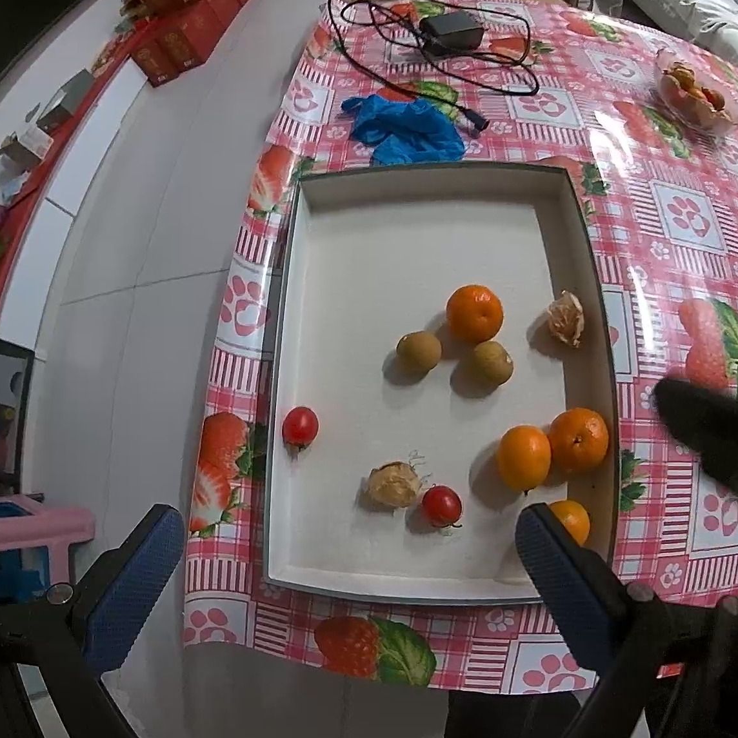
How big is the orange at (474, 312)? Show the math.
True span ≈ 3.5 cm
Endpoints: (465, 286), (484, 341)
Span in pixels = √((484 − 465)² + (341 − 286)²) = 58 px
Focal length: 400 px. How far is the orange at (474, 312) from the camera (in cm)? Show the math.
Depth = focal length × true span / span in pixels = 400 × 3.5 / 58 = 24.1 cm
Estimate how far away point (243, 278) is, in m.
0.277
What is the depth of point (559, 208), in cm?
24.9
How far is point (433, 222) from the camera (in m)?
0.273
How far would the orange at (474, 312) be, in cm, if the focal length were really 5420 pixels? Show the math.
Depth = focal length × true span / span in pixels = 5420 × 3.5 / 58 = 327.1 cm
